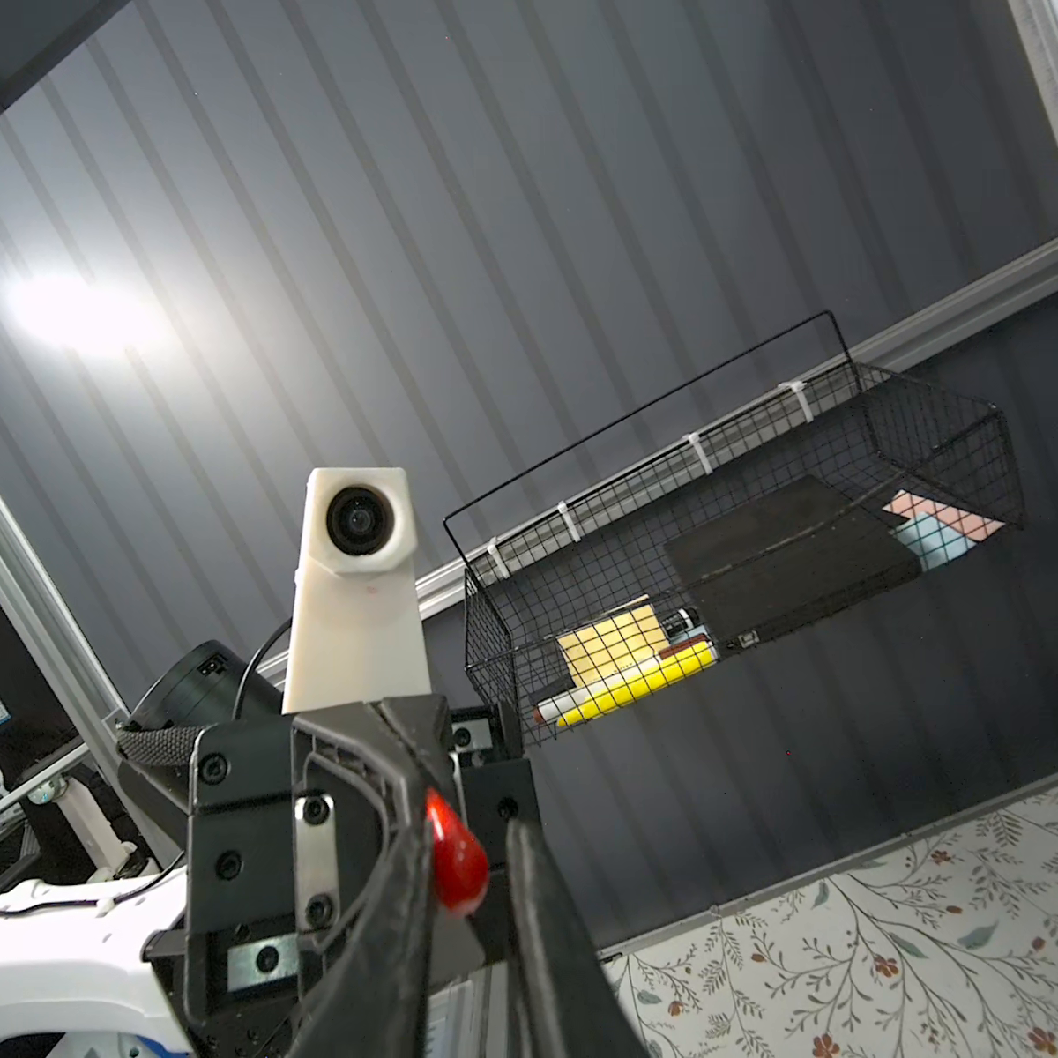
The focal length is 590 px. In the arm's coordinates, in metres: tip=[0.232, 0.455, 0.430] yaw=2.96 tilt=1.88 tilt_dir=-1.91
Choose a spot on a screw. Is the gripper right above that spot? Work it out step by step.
Screw: at (212, 769)
Going straight down, the gripper lands at: (480, 856)
Gap right in the picture ≈ -0.066 m
Gap up in the picture ≈ 0.052 m
Picture right, in the arm's axes = (cos(yaw), sin(yaw)) = (cos(2.96), sin(2.96)) = (-0.984, 0.181)
Picture up, in the arm's axes = (-sin(yaw), cos(yaw)) = (-0.181, -0.984)
Move = gap right × picture right + gap up × picture up = -0.066 × (-0.984, 0.181) + 0.052 × (-0.181, -0.984) = (0.056, -0.063) m
New position = tip + move = (0.232, 0.455) + (0.056, -0.063) = (0.288, 0.392) m
Length of the move = √(0.056² + (-0.063)²) = 0.084 m
Lined up (within 0.02 m)? 0.084 ≥ 0.02, so no
